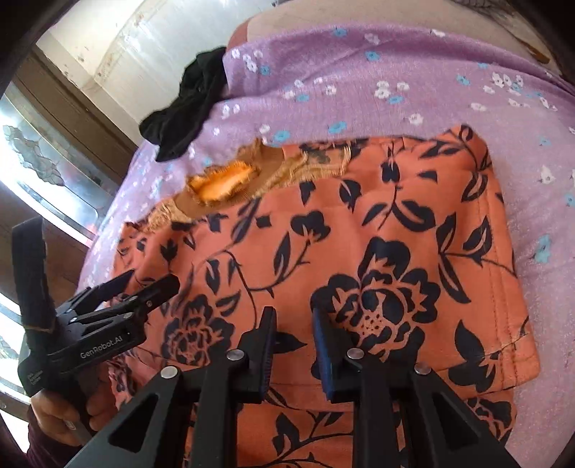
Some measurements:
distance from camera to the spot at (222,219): 184 mm
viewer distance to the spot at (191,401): 63 mm
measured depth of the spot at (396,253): 100 mm
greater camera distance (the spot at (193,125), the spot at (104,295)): the spot at (193,125)
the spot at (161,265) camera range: 189 mm
